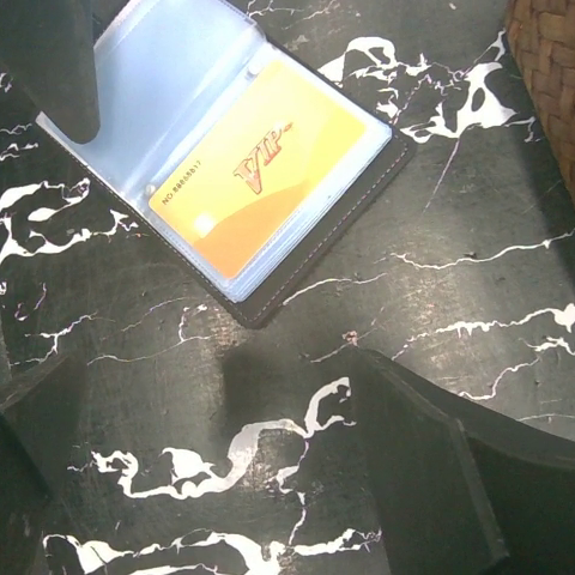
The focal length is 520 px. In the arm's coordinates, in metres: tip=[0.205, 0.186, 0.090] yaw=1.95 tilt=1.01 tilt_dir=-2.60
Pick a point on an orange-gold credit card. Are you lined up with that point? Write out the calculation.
Orange-gold credit card: pixel (277, 143)
Where the gripper would land, going straight down: (260, 358)
Offset right in the image ≈ 0.011 m
Offset up in the image ≈ 0.092 m
Image right, in the arm's axes = (cos(yaw), sin(yaw)) = (cos(1.95), sin(1.95)) = (-0.370, 0.929)
Image up, in the arm's axes = (-sin(yaw), cos(yaw)) = (-0.929, -0.370)
Move = offset right × image right + offset up × image up = 0.011 × (-0.370, 0.929) + 0.092 × (-0.929, -0.370) = (-0.090, -0.024) m
Target = tip + move = (0.205, 0.186) + (-0.090, -0.024) = (0.115, 0.162) m
Length of the move = √((-0.090)² + (-0.024)²) = 0.093 m
Lined up (within 0.02 m)? 0.093 ≥ 0.02, so no
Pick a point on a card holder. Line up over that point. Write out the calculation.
Card holder: pixel (242, 158)
Where the gripper would land, going straight down: (260, 358)
Offset right in the image ≈ -0.005 m
Offset up in the image ≈ 0.086 m
Image right, in the arm's axes = (cos(yaw), sin(yaw)) = (cos(1.95), sin(1.95)) = (-0.370, 0.929)
Image up, in the arm's axes = (-sin(yaw), cos(yaw)) = (-0.929, -0.370)
Move = offset right × image right + offset up × image up = -0.005 × (-0.370, 0.929) + 0.086 × (-0.929, -0.370) = (-0.078, -0.036) m
Target = tip + move = (0.205, 0.186) + (-0.078, -0.036) = (0.127, 0.150) m
Length of the move = √((-0.078)² + (-0.036)²) = 0.086 m
Lined up already (within 0.02 m)? 0.086 ≥ 0.02, so no
